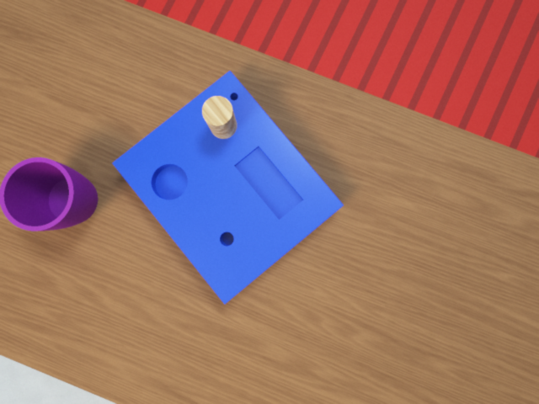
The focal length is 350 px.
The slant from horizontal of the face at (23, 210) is 86°.
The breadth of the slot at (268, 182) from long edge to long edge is 0.024 m.
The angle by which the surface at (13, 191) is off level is 88°.
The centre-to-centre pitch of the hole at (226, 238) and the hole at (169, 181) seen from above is 0.062 m.
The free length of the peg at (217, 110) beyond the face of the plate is 0.034 m.
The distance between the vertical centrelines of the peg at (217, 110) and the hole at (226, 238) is 0.087 m.
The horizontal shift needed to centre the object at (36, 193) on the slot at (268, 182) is 0.162 m.
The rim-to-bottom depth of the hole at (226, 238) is 0.017 m.
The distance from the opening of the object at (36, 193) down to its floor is 0.043 m.
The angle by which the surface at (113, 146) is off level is 0°.
